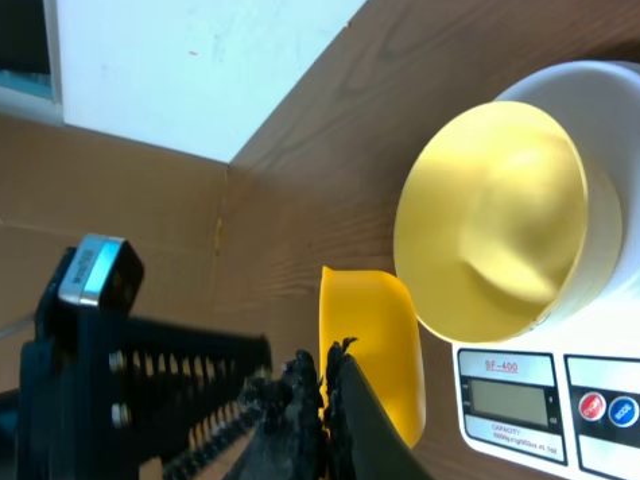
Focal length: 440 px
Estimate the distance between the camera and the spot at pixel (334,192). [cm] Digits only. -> 52.9
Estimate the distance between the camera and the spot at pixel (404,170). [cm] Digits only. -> 41.0
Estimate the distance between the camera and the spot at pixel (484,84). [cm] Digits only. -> 33.8
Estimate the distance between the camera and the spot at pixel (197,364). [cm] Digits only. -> 18.3
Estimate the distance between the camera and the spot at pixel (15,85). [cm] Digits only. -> 82.0
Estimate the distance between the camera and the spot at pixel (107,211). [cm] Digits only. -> 85.7
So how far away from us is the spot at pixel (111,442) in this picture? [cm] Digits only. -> 15.6
